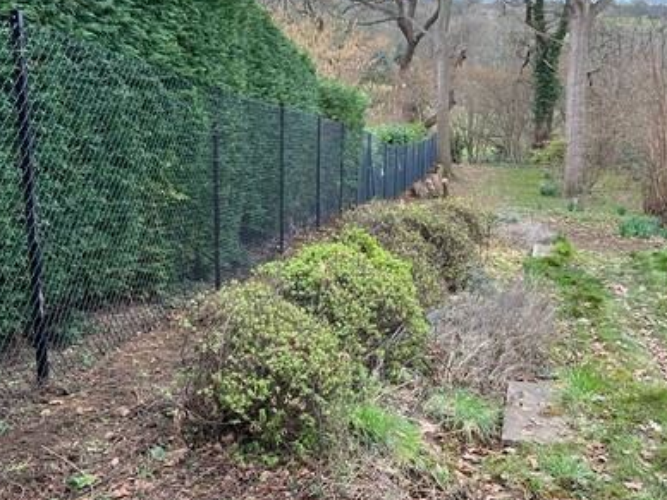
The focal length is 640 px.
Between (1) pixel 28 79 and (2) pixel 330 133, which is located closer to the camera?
(1) pixel 28 79

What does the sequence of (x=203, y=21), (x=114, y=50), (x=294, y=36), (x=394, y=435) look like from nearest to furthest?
(x=394, y=435) → (x=114, y=50) → (x=203, y=21) → (x=294, y=36)

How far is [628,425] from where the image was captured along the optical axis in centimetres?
369

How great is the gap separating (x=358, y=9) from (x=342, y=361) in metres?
23.0

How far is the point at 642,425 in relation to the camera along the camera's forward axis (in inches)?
146

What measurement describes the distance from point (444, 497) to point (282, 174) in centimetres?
477

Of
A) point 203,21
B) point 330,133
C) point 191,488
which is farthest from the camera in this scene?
point 330,133

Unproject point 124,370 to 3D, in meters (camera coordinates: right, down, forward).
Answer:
(-1.21, 0.69, 3.65)

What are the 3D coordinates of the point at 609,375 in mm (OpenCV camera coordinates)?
(1782, 811, 4420)

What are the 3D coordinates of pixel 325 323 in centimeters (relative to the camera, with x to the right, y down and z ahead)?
(-5, 39, 340)

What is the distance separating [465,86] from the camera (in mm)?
28844

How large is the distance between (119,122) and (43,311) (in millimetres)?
1561

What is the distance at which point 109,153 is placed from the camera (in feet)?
13.6

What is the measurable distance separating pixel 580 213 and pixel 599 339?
8.22 metres

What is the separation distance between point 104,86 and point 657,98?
32.4 ft

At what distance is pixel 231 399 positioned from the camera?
2592 mm

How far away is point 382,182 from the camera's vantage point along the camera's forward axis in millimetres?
14902

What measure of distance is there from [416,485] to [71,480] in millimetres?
1384

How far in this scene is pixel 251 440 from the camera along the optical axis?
106 inches

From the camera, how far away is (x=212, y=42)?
18.6 feet

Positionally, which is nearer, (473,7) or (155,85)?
(155,85)

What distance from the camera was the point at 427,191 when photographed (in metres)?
16.9

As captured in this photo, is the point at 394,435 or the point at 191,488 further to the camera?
the point at 394,435
